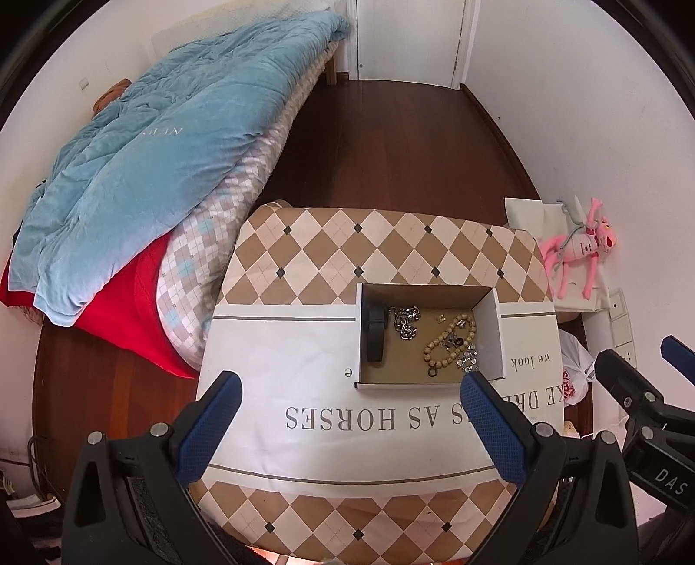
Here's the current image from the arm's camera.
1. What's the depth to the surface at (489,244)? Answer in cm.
About 43.2 cm.
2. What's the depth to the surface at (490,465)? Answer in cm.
About 28.4 cm.
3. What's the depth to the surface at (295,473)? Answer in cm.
About 29.2 cm.
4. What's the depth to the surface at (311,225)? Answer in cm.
About 45.4 cm.
